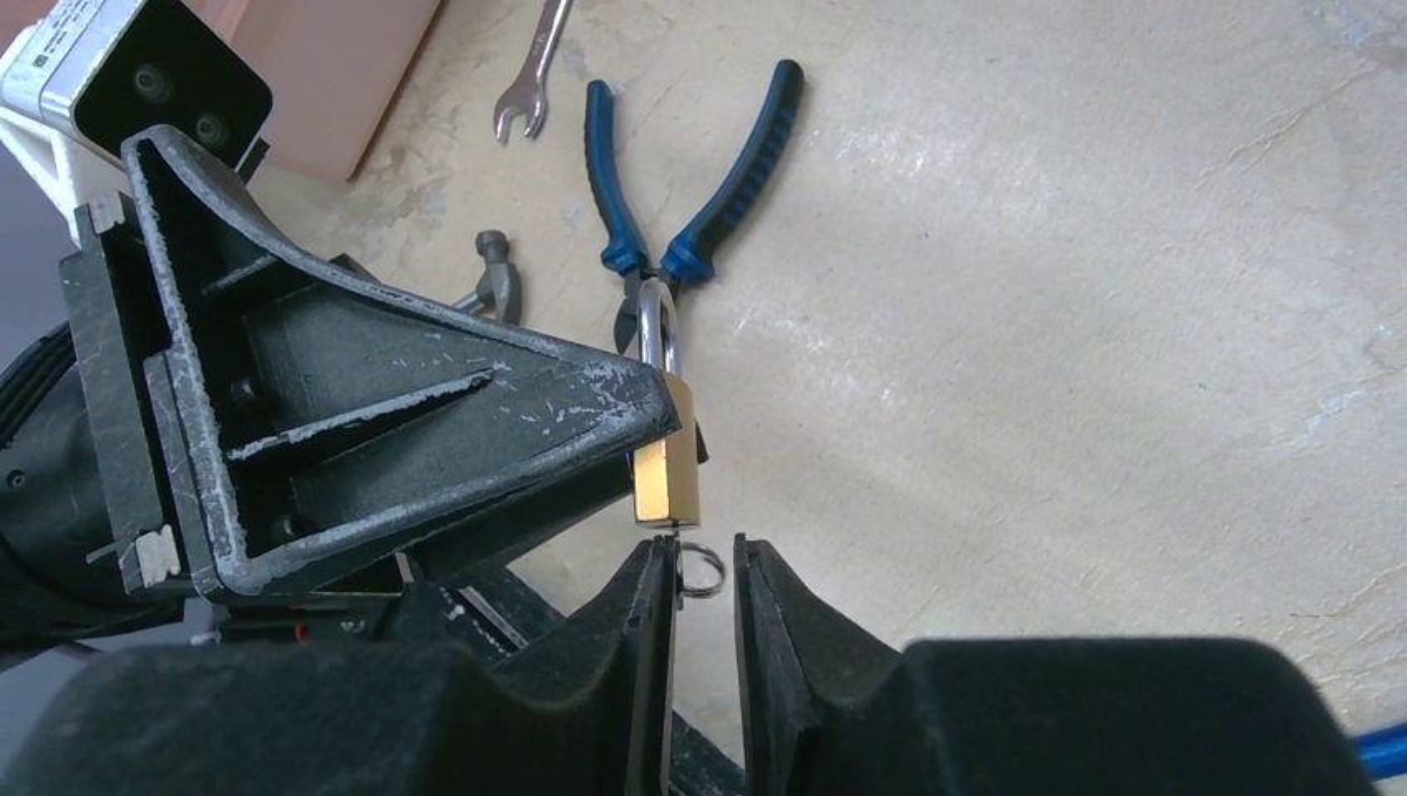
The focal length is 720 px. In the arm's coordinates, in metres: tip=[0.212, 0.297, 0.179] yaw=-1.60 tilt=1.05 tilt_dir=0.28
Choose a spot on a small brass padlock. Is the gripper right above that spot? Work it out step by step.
Small brass padlock: at (666, 460)
Going straight down, the gripper lands at: (898, 529)
Gap right in the image ≈ -0.003 m
Gap up in the image ≈ 0.015 m
Image right, in the arm's axes = (cos(yaw), sin(yaw)) = (cos(-1.60), sin(-1.60)) = (-0.029, -1.000)
Image up, in the arm's axes = (-sin(yaw), cos(yaw)) = (1.000, -0.029)
Move = gap right * image right + gap up * image up = -0.003 * (-0.029, -1.000) + 0.015 * (1.000, -0.029) = (0.015, 0.003) m
Target = tip + move = (0.212, 0.297) + (0.015, 0.003) = (0.227, 0.300) m
Distance to move = sqrt(0.015^2 + 0.003^2) = 0.015 m
Lined up (within 0.02 m)? 0.015 < 0.02, so yes
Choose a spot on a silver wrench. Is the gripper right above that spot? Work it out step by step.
Silver wrench: at (525, 98)
Going straight down, the gripper lands at: (898, 529)
Gap right in the image ≈ -0.200 m
Gap up in the image ≈ 0.241 m
Image right, in the arm's axes = (cos(yaw), sin(yaw)) = (cos(-1.60), sin(-1.60)) = (-0.029, -1.000)
Image up, in the arm's axes = (-sin(yaw), cos(yaw)) = (1.000, -0.029)
Move = gap right * image right + gap up * image up = -0.200 * (-0.029, -1.000) + 0.241 * (1.000, -0.029) = (0.247, 0.193) m
Target = tip + move = (0.212, 0.297) + (0.247, 0.193) = (0.459, 0.490) m
Distance to move = sqrt(0.247^2 + 0.193^2) = 0.313 m
Lined up (within 0.02 m)? 0.313 >= 0.02, so no
